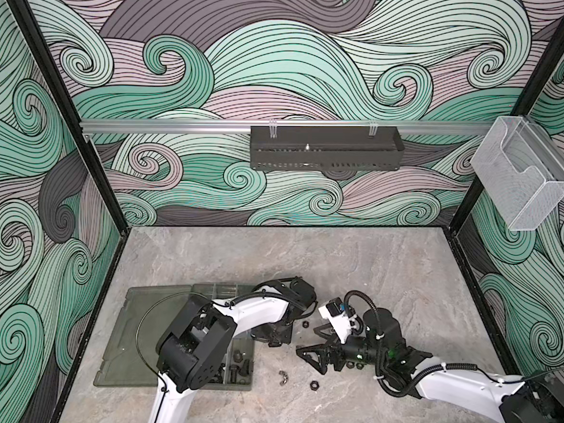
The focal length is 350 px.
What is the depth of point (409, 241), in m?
1.200
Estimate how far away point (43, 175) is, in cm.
85.2
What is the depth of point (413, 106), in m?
0.941
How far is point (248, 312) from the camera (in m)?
0.602
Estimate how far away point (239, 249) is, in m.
1.178
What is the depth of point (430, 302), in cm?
103.9
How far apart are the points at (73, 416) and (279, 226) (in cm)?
81.6
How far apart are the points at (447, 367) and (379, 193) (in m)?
0.722
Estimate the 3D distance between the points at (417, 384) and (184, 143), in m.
0.866
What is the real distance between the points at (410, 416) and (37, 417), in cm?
88.8
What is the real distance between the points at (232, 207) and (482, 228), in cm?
82.3
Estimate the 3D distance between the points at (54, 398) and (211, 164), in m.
0.779
